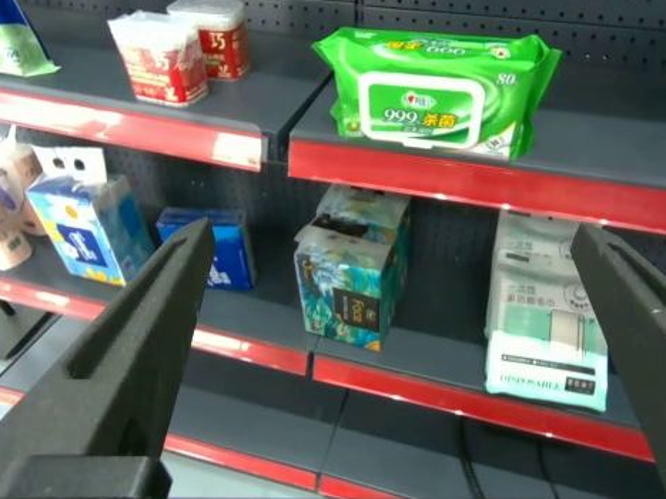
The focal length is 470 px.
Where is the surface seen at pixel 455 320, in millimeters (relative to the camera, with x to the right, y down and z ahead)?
(216, 123, 805)

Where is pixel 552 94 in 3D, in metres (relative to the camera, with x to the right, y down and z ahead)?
(0.272, -0.191, 0.565)

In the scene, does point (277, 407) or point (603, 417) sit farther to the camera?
point (277, 407)

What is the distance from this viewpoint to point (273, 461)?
0.97 metres

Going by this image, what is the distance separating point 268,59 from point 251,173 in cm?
29.0

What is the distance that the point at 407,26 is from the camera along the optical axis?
671mm

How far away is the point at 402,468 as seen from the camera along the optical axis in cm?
95.8

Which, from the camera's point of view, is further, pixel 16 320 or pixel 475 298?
pixel 16 320

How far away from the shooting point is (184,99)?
1.772 feet

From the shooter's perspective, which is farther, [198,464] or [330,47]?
[198,464]

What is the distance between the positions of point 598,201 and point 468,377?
14.68 inches

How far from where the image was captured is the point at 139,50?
51.4cm

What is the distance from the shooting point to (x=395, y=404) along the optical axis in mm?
1060

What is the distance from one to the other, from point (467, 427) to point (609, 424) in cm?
41.0

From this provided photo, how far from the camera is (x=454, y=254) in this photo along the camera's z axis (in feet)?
2.99

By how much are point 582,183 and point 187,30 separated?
0.43 m

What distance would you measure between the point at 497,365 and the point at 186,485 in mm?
765

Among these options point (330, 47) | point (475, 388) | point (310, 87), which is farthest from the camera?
point (475, 388)

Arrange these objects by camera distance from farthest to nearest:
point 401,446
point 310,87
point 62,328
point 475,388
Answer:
point 62,328 > point 401,446 > point 475,388 > point 310,87

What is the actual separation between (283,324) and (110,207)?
33.9 cm

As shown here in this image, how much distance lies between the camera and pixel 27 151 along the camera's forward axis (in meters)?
0.88

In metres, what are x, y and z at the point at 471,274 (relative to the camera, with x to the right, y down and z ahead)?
(0.269, 0.048, 0.890)

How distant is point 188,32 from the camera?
516 mm
